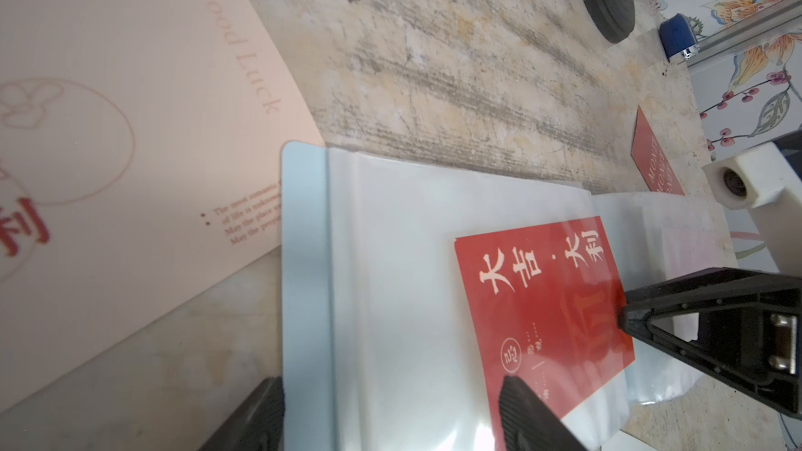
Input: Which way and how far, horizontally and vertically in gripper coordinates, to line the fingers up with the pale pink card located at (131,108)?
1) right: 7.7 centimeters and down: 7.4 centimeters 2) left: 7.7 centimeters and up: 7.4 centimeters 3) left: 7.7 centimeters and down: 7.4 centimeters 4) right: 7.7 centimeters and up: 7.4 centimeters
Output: 2
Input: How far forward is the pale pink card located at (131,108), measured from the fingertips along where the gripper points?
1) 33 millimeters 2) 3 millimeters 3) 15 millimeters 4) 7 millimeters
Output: 1
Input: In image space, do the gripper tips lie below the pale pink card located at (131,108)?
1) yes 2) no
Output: 1
